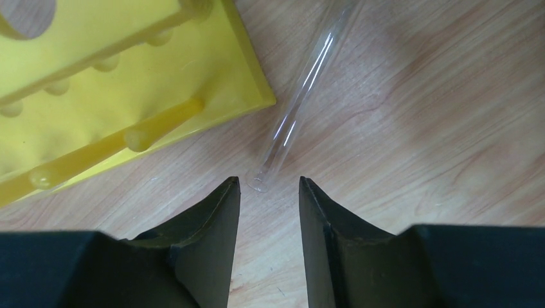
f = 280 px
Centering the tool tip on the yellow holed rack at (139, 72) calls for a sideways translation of sixty-two millimetres left.
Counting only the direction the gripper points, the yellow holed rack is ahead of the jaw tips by forty-one millimetres.
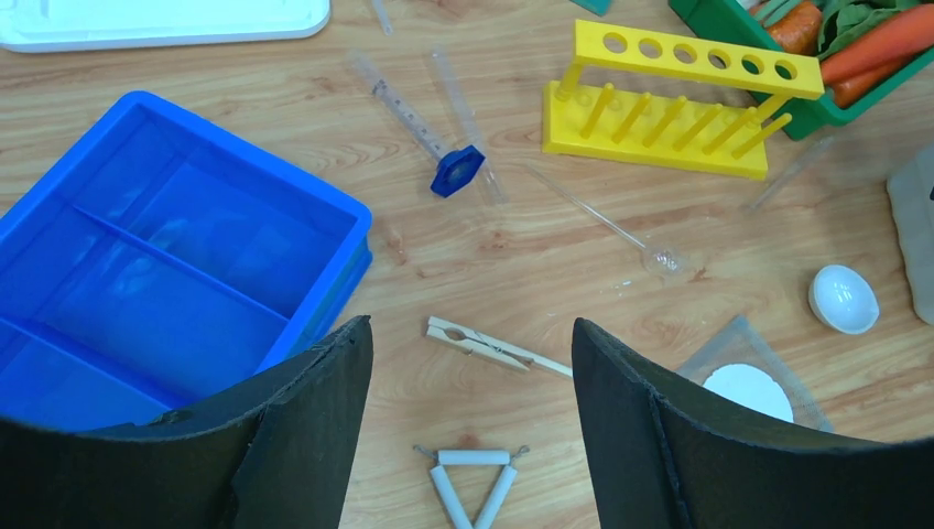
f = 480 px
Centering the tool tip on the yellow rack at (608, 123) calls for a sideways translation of one hundred thirty-one millimetres right.
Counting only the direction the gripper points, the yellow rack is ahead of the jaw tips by three hundred twenty-five millimetres.
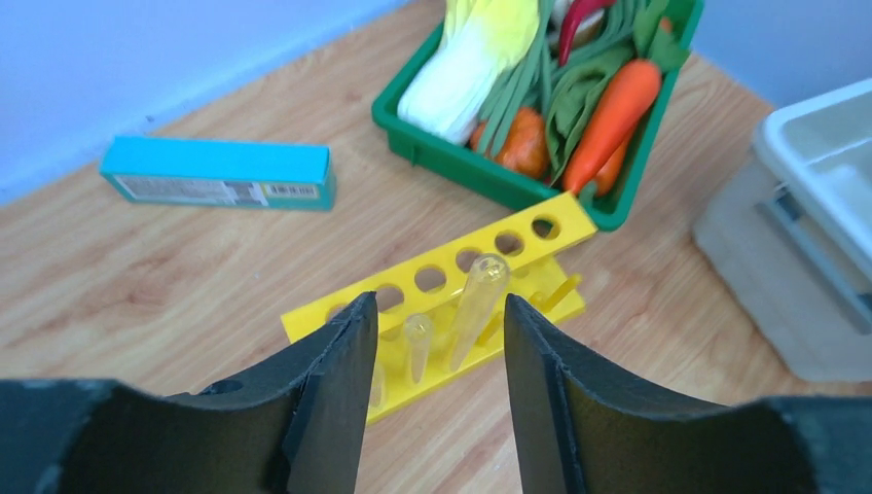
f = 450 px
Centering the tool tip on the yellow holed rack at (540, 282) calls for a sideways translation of eighty-six millimetres right.
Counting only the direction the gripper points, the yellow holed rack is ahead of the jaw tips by one hundred forty-five millimetres.
